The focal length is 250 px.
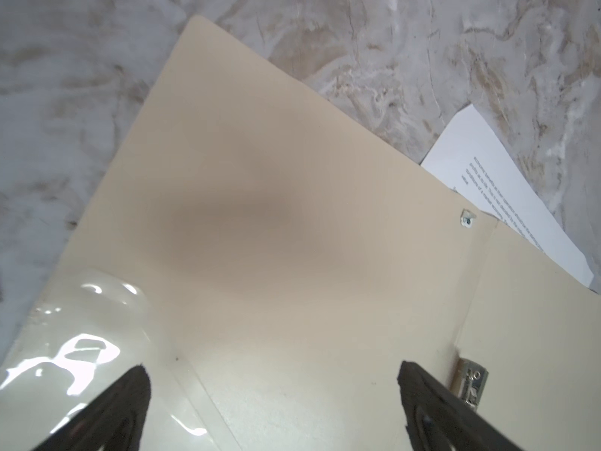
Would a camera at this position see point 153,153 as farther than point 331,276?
No

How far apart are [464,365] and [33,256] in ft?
0.93

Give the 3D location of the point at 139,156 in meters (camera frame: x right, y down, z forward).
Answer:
(-0.089, -0.036, 0.133)

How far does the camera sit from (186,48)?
0.14m

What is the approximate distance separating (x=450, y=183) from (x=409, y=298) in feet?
0.30

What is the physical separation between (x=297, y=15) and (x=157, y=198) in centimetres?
14.3

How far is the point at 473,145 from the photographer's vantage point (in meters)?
0.22

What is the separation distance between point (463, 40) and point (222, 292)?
0.26 metres

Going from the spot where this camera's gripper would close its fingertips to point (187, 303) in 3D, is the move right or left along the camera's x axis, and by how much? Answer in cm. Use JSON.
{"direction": "left", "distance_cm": 5.4}

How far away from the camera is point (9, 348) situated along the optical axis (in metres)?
0.11

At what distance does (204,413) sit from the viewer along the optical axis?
0.14 metres

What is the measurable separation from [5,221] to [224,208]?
0.11 m

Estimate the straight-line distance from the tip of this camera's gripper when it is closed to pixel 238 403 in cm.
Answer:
7.5

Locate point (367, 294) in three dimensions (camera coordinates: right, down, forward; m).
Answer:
(0.045, 0.045, 0.179)

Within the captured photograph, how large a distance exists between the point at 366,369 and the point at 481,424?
118mm

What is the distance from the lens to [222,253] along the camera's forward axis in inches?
5.75

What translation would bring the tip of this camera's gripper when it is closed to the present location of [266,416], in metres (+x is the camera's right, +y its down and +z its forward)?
(-0.011, 0.055, 0.059)

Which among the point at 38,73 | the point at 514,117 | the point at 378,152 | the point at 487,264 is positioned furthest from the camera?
the point at 514,117

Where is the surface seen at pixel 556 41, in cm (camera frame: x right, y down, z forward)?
(23.0, -15.6, 26.4)

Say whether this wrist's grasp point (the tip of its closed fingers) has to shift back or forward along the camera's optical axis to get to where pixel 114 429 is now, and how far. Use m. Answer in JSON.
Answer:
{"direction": "back", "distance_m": 0.024}

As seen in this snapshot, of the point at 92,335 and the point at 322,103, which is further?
the point at 322,103

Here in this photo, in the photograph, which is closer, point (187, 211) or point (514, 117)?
point (187, 211)

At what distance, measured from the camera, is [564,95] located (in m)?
0.27

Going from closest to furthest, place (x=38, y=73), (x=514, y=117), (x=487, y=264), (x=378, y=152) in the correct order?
(x=38, y=73)
(x=378, y=152)
(x=487, y=264)
(x=514, y=117)

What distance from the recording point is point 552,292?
24.8 centimetres

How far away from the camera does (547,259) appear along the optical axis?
247 millimetres

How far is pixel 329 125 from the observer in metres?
0.18
